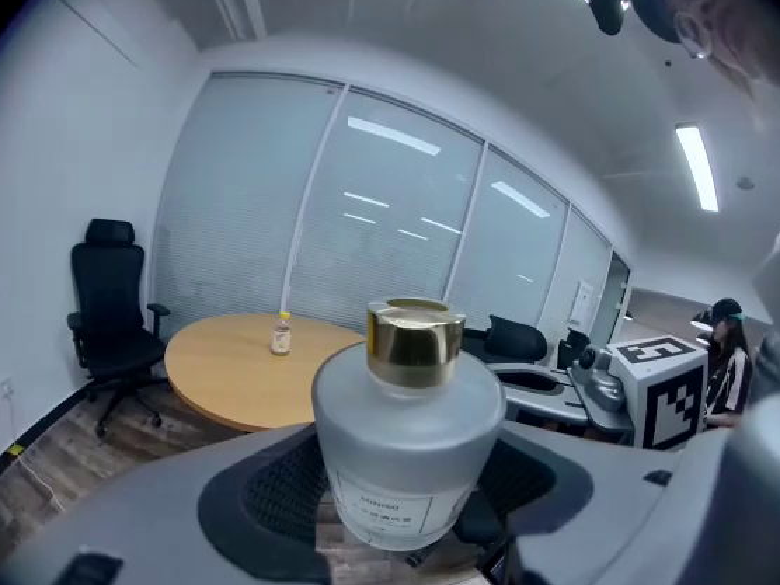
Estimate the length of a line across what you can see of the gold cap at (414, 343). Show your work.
True size ≈ 2.4 cm
Opposite edges: (366, 343), (460, 343)
Size in pixels = 460 − 366 = 94 px
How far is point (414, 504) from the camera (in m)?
0.052
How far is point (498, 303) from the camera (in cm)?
169.7
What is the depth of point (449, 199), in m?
1.372
